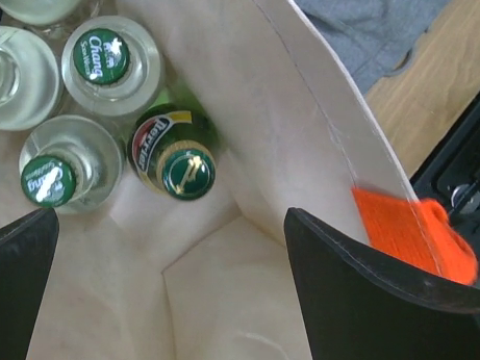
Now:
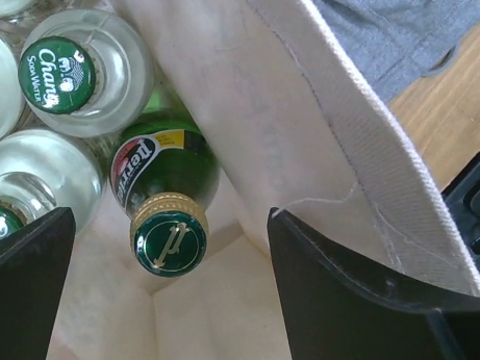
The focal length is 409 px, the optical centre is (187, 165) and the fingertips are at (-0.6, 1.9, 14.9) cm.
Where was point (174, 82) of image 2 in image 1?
[182, 72]
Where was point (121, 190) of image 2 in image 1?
[143, 156]
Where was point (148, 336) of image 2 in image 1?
[161, 302]
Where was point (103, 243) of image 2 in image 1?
[119, 226]
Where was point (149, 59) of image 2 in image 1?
[161, 56]
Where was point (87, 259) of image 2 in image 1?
[108, 236]
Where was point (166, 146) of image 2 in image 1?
[177, 120]
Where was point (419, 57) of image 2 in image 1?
[381, 59]
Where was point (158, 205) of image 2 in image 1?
[178, 146]
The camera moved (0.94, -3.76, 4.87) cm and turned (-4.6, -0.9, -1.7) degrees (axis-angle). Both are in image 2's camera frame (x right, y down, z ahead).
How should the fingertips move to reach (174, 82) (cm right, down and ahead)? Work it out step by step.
In image 1: (182, 72)
Lens distortion: small
Corrected for the turn = (182, 72) rotated by (4.6, 0.9, 1.7) degrees = (192, 37)
Shift in y = 37 - 82 = -45 px
Pixels from centre = 37 - 165 = -128 px
Depth = (focal length · move down - pixels from centre · move ahead) / shift = (409 · (-3.76) - (-128) · 4.87) / (-45) = (-1537.84 - (-623.36)) / (-45) = -914.48 / (-45) = 20.3 cm
Right of the camera = (x - centre x) · depth / focal length = (174 - 187) · 20.3 / 409 = -0.6 cm
Down from the camera = (y - centre y) · depth / focal length = (82 - 165) · 20.3 / 409 = -4.1 cm
From the fingertips = (right, down, depth) - fingertips = (-0.6, -4.1, 20.3) - (-0.6, 1.9, 14.9) = (0.0, -6.0, 5.4) cm
Between the fingers? no
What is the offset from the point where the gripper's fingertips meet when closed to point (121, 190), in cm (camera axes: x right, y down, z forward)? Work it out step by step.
In image 1: (143, 156)
Lens distortion: small
Corrected for the turn = (143, 156) rotated by (4.6, 0.9, 1.7) degrees = (150, 122)
Shift in y = 122 - 190 = -68 px
Pixels from centre = 122 - 165 = -43 px
Depth = (focal length · move down - pixels from centre · move ahead) / shift = (409 · (-3.76) - (-43) · 4.87) / (-68) = (-1537.84 - (-209.41)) / (-68) = -1328.43 / (-68) = 19.5 cm
Right of the camera = (x - centre x) · depth / focal length = (121 - 187) · 19.5 / 409 = -3.1 cm
Down from the camera = (y - centre y) · depth / focal length = (190 - 165) · 19.5 / 409 = 1.2 cm
From the fingertips = (right, down, depth) - fingertips = (-3.1, 1.2, 19.5) - (-0.6, 1.9, 14.9) = (-2.5, -0.7, 4.6) cm
Between the fingers? no
